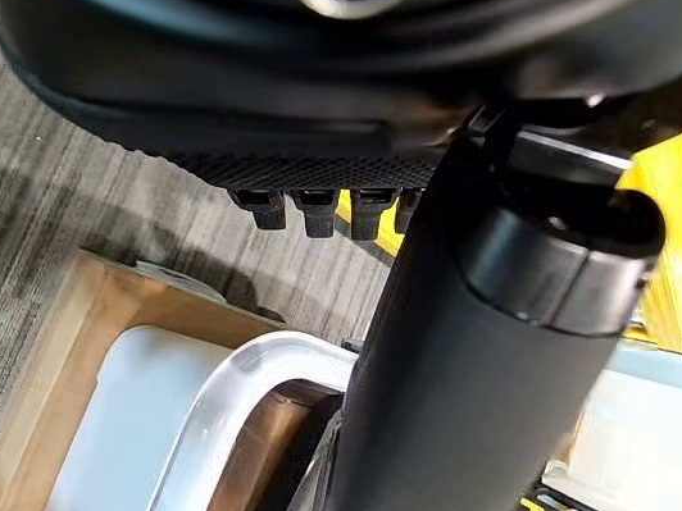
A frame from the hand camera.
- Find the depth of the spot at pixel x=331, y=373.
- 28.4 centimeters
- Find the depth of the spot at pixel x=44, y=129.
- 51.1 centimeters
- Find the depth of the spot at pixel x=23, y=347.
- 52.5 centimeters
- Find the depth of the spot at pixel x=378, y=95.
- 5.2 centimeters
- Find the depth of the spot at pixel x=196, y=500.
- 23.9 centimeters
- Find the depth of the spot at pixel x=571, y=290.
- 6.1 centimeters
